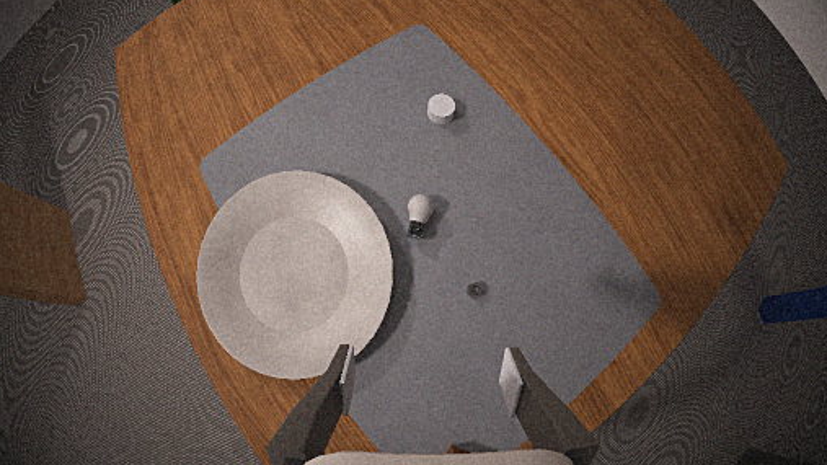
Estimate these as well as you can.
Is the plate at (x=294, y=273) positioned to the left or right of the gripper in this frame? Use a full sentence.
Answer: For alignment with the plate at (x=294, y=273), the direction of travel is left.
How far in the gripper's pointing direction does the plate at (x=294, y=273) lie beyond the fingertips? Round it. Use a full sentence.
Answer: In the pointing direction, the distance still to close between the jaws and the plate at (x=294, y=273) is 23 cm.
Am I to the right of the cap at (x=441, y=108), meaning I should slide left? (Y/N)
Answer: N
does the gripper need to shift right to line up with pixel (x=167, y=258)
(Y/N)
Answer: N
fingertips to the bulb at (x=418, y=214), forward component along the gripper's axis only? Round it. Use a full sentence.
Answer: The axial distance from the jaws to the bulb at (x=418, y=214) is 24 cm.
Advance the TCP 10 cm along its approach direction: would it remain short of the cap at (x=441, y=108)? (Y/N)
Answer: Y
